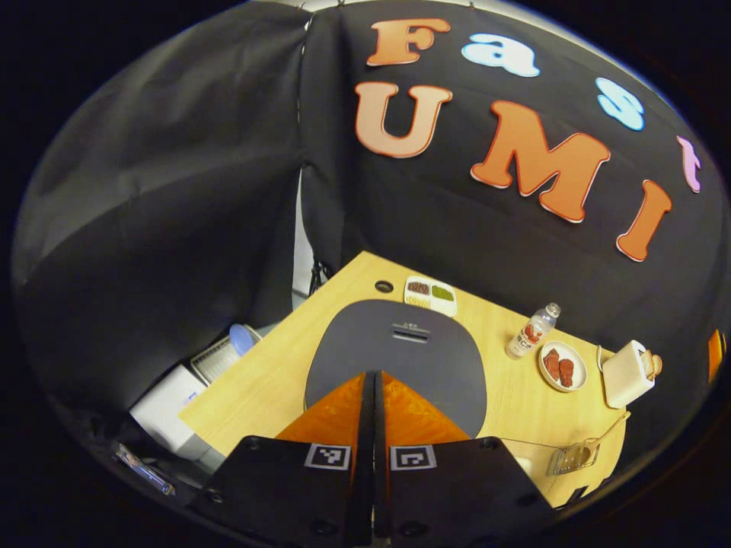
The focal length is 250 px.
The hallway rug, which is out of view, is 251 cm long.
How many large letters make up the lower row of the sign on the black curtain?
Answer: There are three letters in the lower row.
between the spot at column 553, row 253 and the bottle at pixel column 533, row 330 which is further from camera
Tell me briefly.
Answer: the spot at column 553, row 253
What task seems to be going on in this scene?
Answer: It looks like a food preparation or serving task at a table.
Estimate the camera's range to the wooden table at pixel column 266, row 387. Give it in cm. A rough figure will do. Tell me briefly.
Answer: Looks like 35 centimetres.
Depth of the spot at column 518, row 319 from the viewer? Give it in cm. A rough figure will do. Tell me briefly.
Answer: Roughly 65 centimetres.
Camera-to-spot at pixel column 395, row 350 range? Give it in cm. A rough figure will do. Answer in a sentence.
Answer: The spot at pixel column 395, row 350 sits about 25 centimetres away.
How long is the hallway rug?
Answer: The hallway rug is 251 cm long.
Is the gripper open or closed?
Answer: It looks closed.
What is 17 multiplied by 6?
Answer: It is 102.
